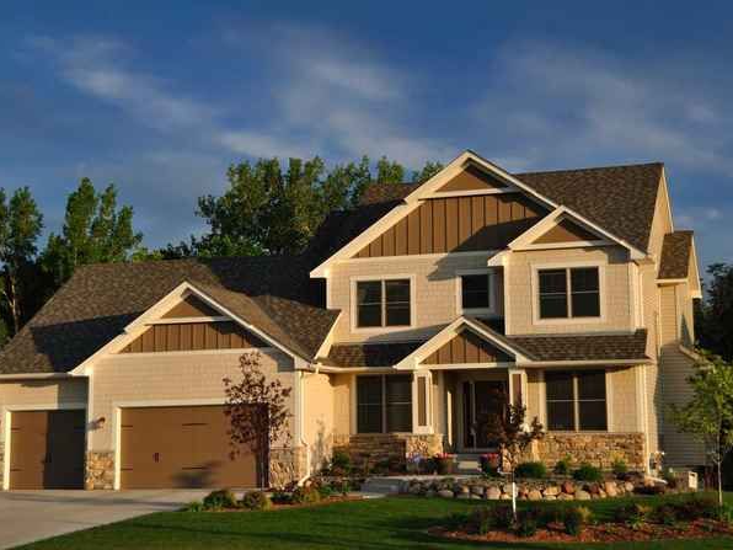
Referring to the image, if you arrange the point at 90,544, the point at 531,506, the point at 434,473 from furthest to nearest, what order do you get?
the point at 434,473, the point at 531,506, the point at 90,544

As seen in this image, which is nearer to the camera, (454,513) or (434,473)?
(454,513)

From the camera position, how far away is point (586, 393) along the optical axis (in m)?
27.7

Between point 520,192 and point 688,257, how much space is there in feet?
19.7

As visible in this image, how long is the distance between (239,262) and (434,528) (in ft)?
53.7

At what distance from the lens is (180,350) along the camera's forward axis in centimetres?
2775

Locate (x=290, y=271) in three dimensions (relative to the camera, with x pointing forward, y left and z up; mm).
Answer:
(32572, 2302, 112)

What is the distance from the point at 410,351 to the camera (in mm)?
28951

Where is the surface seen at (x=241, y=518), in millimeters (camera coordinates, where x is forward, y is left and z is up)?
(19727, 2302, -4491)

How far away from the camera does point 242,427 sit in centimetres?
2325

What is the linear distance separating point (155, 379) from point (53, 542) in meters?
10.3

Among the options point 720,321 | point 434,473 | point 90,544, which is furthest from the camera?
point 720,321

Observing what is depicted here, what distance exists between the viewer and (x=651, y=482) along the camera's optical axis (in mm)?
24976

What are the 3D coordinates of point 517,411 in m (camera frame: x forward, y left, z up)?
(19.94, -2.80, -2.54)

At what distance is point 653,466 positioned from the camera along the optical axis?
2725 cm

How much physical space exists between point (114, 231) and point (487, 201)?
18327 millimetres

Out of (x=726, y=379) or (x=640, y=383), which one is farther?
(x=640, y=383)

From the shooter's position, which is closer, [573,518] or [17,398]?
[573,518]

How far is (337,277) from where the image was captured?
99.2ft

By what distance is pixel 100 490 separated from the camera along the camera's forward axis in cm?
2773

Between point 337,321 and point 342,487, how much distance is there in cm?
659

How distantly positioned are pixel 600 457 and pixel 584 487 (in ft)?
12.2

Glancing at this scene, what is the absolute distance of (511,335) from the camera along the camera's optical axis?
28.2 metres
